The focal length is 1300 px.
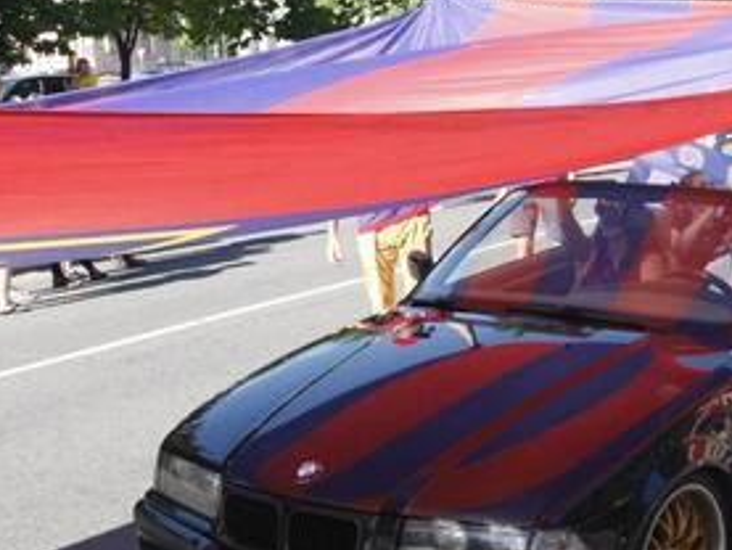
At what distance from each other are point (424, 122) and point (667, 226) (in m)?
1.85

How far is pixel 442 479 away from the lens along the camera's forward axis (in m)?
3.69

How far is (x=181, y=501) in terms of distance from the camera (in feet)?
13.8

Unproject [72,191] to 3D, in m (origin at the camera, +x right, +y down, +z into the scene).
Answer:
(-0.66, -0.19, 3.20)

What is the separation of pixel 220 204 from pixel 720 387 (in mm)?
1780

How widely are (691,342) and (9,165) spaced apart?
241cm

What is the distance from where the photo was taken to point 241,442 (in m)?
4.16

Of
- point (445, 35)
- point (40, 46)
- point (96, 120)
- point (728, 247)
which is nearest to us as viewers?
point (96, 120)

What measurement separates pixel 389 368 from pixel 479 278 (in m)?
0.92

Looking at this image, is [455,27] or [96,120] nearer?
[96,120]

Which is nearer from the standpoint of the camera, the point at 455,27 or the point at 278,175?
the point at 278,175

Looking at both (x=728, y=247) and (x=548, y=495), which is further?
(x=728, y=247)

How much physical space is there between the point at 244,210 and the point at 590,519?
4.14ft

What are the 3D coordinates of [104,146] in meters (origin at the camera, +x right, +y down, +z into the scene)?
(-0.59, -0.29, 3.18)

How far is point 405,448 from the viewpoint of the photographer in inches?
153

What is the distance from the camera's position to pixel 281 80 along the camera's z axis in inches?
219

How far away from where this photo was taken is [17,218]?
318 cm

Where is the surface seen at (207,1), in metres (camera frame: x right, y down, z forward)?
(-4.67, -8.38, 41.95)

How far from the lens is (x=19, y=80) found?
37985 mm

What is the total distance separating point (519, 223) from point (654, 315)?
0.92 meters

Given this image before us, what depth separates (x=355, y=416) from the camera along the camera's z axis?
415 cm

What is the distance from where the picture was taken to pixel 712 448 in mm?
4033

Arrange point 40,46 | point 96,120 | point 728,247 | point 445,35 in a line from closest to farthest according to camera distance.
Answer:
point 96,120 → point 728,247 → point 445,35 → point 40,46
